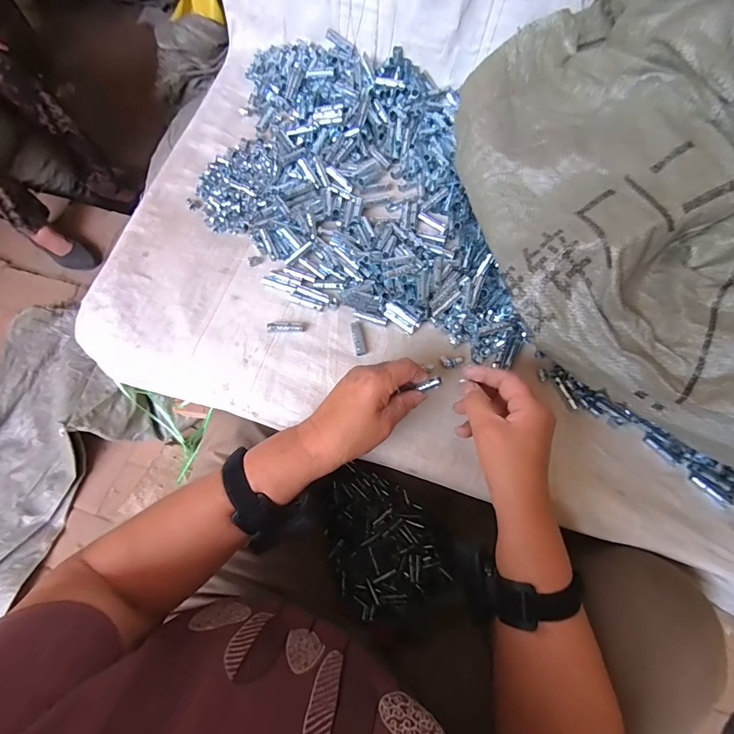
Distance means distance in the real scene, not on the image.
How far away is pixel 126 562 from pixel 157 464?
1.881 ft

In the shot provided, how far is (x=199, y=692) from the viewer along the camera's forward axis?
257 mm

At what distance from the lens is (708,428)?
0.351m

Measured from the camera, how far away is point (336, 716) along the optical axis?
29.3 cm

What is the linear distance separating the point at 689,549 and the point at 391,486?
43.6cm

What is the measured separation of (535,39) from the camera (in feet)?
1.421

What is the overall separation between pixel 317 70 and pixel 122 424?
0.729 m

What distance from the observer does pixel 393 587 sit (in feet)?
2.090

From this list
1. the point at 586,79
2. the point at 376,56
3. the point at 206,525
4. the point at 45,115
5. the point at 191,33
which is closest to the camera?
the point at 206,525

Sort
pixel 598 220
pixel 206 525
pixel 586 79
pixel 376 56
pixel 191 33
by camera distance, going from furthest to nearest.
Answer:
pixel 191 33
pixel 376 56
pixel 586 79
pixel 598 220
pixel 206 525

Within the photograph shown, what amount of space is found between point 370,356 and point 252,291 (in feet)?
0.548

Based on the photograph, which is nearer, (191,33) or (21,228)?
(21,228)

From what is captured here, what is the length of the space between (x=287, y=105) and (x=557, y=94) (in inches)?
13.77

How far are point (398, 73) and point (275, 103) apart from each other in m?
0.175

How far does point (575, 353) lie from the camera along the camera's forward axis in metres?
0.409

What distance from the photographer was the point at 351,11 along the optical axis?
1.674 feet

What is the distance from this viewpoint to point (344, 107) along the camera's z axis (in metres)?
0.541

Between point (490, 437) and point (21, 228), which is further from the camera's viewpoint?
point (21, 228)

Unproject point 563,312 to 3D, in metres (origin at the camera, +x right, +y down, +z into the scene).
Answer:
(0.201, -0.056, 0.407)

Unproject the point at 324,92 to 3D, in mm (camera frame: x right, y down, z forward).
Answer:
(-58, -378, 548)

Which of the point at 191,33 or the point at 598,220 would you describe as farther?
the point at 191,33

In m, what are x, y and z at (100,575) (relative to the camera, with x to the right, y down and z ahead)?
(-0.205, 0.161, 0.307)

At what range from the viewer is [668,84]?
0.381 meters
